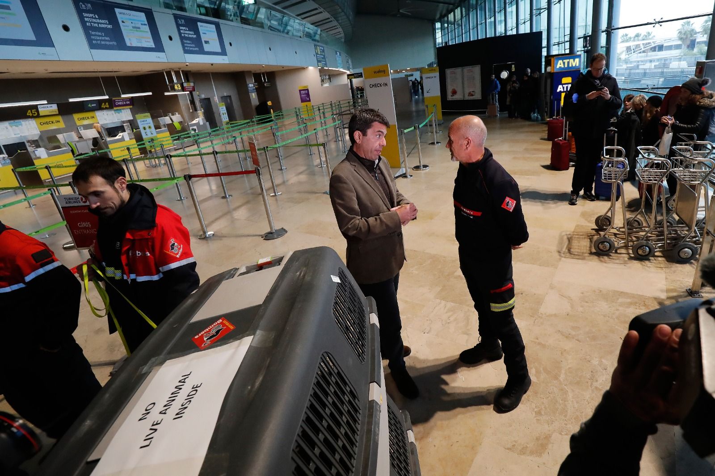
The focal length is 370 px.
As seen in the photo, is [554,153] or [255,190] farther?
[255,190]

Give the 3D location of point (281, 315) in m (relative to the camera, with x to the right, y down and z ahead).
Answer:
(-0.23, 0.23, 1.10)

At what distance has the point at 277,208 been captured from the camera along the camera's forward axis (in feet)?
24.8

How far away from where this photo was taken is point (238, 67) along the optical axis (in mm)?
21219

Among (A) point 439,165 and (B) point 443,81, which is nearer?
(A) point 439,165

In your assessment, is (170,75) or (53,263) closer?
(53,263)

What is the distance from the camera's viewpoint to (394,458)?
4.03 ft

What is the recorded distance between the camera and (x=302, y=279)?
1285 millimetres

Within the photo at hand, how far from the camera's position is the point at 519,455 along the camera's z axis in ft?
7.32

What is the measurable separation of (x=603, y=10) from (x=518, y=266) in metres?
12.3

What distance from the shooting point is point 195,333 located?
1.15m

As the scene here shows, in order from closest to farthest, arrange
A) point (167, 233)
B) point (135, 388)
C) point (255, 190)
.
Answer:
1. point (135, 388)
2. point (167, 233)
3. point (255, 190)

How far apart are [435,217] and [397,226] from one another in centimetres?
381

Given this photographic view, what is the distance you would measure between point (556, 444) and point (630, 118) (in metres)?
5.74

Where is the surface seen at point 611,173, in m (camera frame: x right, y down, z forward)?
(3.02, -0.76, 4.36)

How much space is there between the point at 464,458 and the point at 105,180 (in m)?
2.66

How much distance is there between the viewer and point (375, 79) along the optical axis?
8.38 m

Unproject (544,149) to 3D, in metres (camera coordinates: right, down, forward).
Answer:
(4.88, -2.31, 9.55)

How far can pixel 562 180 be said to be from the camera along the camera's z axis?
23.2ft

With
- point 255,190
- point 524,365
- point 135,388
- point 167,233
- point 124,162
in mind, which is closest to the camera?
point 135,388

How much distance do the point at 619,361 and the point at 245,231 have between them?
6.35 m

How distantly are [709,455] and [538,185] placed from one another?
7305mm

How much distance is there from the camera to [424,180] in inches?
324
